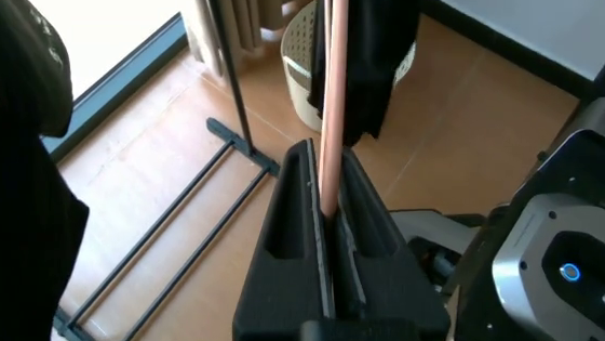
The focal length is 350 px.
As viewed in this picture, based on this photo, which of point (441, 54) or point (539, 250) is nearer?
point (539, 250)

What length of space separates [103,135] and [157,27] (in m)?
0.498

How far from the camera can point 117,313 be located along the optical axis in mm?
1061

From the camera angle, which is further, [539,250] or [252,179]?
[252,179]

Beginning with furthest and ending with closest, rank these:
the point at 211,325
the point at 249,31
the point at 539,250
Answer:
the point at 249,31
the point at 211,325
the point at 539,250

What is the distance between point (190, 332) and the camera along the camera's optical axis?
3.470ft

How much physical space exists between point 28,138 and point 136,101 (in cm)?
99.6

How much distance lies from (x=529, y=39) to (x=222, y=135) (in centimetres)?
121.8

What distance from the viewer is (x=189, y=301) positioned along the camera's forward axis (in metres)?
1.088

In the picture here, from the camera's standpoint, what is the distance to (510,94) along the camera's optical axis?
1396mm

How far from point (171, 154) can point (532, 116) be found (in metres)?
1.370

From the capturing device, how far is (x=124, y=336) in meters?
1.037

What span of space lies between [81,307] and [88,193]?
14.95 inches

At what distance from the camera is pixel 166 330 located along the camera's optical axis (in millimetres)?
1060

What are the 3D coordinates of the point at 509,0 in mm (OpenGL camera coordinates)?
(750, 617, -1282)

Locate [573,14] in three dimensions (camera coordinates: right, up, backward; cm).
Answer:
(90.9, 52.4, -119.2)

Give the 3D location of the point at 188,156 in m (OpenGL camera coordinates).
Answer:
(-0.417, 0.050, -1.261)

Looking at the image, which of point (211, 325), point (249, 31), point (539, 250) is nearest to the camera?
point (539, 250)

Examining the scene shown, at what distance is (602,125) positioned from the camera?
0.365 meters

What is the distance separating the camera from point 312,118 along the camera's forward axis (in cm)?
124.5

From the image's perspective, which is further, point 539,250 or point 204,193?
point 204,193

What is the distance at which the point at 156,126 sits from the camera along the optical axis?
4.282 ft

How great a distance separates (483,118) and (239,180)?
95.1 cm
